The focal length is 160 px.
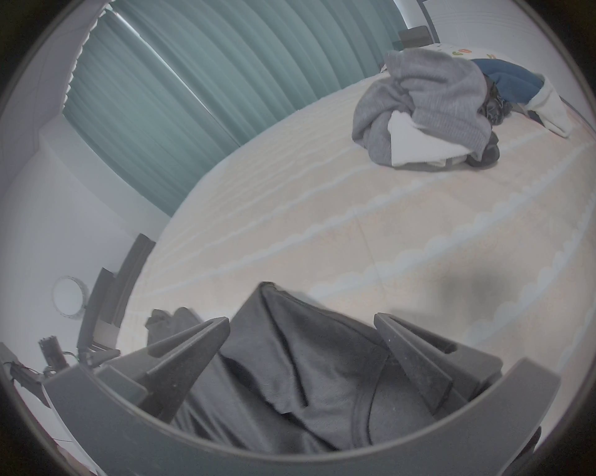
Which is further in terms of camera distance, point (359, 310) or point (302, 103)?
point (302, 103)

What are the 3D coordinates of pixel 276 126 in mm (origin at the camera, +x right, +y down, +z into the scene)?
(-117, -639, 803)

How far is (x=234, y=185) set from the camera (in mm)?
488

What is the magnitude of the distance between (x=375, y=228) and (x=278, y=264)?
11.8 centimetres

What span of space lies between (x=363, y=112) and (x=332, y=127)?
0.173m

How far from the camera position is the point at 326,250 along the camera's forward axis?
0.171 meters

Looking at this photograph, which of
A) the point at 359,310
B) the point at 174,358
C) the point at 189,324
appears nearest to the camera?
the point at 174,358

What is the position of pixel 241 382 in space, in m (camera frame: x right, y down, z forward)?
(-0.053, 0.139, 0.117)

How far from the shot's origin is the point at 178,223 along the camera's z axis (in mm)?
693

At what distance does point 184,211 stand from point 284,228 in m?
0.797

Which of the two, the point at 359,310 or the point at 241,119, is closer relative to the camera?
the point at 359,310

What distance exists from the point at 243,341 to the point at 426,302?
0.172m

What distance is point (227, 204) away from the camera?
417mm

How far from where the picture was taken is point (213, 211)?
447mm

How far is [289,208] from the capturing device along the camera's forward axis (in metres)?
0.250

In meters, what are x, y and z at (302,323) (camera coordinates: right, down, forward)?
(0.005, 0.075, 0.130)

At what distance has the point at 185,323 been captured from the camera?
206mm

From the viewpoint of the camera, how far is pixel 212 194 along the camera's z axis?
0.593 metres

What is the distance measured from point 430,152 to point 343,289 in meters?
0.177

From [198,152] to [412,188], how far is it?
5.867 ft

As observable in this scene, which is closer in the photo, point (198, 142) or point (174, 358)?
point (174, 358)

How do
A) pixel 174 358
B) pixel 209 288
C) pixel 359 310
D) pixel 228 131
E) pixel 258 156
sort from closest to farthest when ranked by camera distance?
pixel 174 358 < pixel 359 310 < pixel 209 288 < pixel 258 156 < pixel 228 131

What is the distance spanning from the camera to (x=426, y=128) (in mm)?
122
